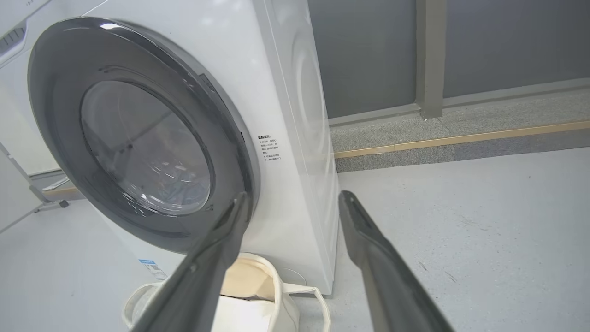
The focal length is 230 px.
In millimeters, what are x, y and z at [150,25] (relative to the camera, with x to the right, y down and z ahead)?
(-218, -239, 338)

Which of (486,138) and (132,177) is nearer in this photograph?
(132,177)

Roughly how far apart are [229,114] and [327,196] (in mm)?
432

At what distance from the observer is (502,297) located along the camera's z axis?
21.41 inches

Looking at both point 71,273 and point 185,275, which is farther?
point 71,273

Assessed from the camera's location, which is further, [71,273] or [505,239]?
[71,273]

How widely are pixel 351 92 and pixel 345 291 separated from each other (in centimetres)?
112.5

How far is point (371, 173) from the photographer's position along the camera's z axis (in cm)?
114.2

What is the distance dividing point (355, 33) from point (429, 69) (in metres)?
0.42

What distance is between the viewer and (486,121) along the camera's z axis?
1043 millimetres

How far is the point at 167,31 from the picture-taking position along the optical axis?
0.34 meters

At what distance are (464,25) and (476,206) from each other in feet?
3.10

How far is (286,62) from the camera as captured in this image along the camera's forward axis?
394 mm

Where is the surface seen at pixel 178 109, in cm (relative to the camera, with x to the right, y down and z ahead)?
(-19.1, -12.1, 37.6)

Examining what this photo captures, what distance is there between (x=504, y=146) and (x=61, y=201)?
2893 millimetres

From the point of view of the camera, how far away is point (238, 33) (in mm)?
318

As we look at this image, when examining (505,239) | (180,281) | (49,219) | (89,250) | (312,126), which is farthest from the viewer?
(49,219)

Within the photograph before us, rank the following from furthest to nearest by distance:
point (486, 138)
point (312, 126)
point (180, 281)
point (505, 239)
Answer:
point (486, 138) → point (505, 239) → point (312, 126) → point (180, 281)

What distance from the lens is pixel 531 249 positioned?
62.1cm

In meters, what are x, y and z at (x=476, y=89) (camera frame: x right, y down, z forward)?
(1.022, -0.524, 1.238)

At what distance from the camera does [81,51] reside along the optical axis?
34.2cm

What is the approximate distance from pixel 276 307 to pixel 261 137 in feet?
1.04

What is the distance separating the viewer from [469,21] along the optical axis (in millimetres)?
1086
